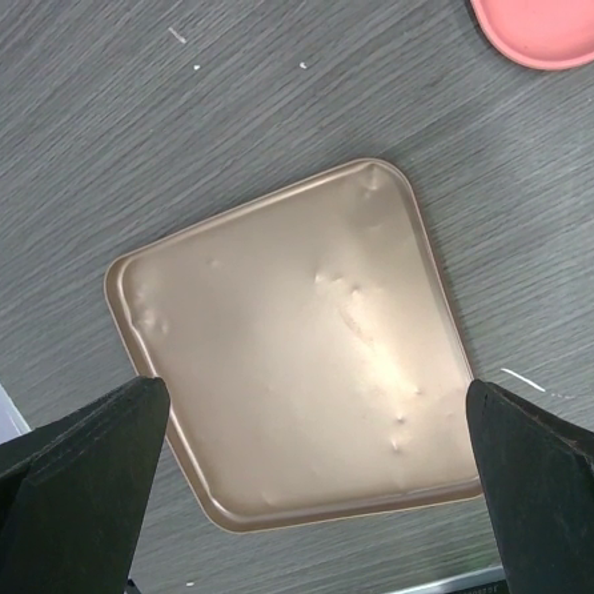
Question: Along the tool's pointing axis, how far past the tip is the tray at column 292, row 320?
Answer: 10.2 centimetres

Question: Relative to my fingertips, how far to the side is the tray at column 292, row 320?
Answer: 1.5 centimetres left

